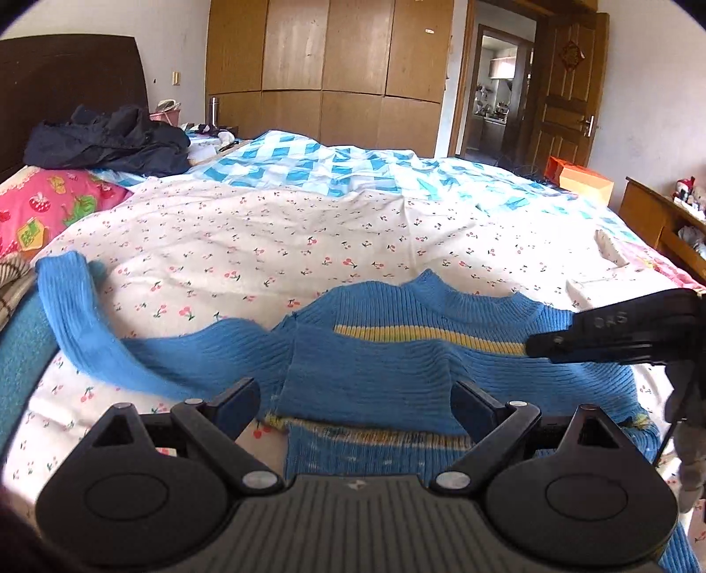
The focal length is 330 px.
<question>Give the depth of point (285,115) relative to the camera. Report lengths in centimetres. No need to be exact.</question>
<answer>197 centimetres</answer>
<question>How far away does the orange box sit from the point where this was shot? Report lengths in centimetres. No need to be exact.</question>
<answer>98 centimetres</answer>
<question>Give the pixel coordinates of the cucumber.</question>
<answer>I can't tell, because I don't see any cucumber.</answer>
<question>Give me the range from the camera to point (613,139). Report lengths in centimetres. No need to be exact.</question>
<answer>162 centimetres</answer>
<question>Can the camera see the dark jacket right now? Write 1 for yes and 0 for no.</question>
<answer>1</answer>
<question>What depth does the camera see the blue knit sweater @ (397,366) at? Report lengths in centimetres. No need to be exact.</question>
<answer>26 centimetres</answer>
